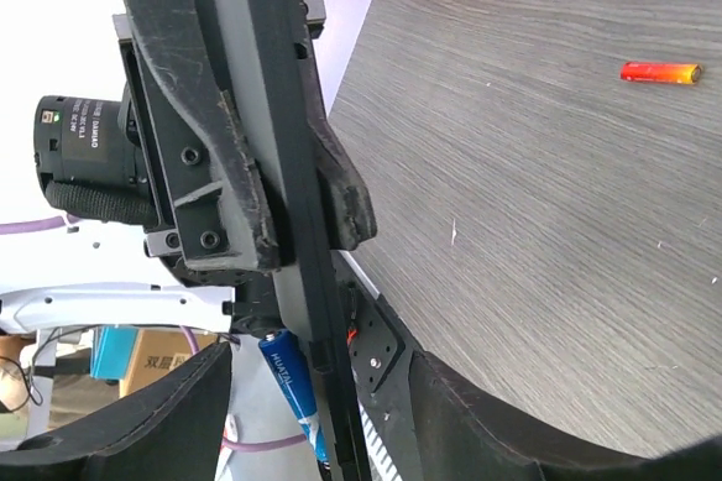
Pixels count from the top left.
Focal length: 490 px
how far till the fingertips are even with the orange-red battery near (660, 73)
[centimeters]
About 19.2 cm along the axis.
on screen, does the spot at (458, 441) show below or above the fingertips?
The spot at (458, 441) appears below the fingertips in the shot.
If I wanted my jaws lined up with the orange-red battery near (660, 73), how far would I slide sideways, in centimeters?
About 19.2 cm to the right, I think.
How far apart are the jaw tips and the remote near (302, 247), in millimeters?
I estimate 48 mm.
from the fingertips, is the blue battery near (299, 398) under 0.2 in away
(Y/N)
N.
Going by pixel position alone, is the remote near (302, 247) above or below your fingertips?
In the frame, the remote near (302, 247) is above the fingertips.
